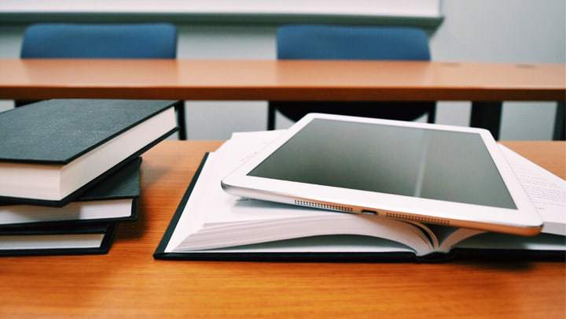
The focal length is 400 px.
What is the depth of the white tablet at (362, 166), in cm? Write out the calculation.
Opposite edges: (221, 182), (543, 224)
Actual span ≈ 27.6 cm
Span in the image = sqrt((543 - 221)^2 + (224 - 182)^2) = 325 px
Depth = focal length * actual span / span in the image = 400 * 27.6 / 325 = 34.0 cm
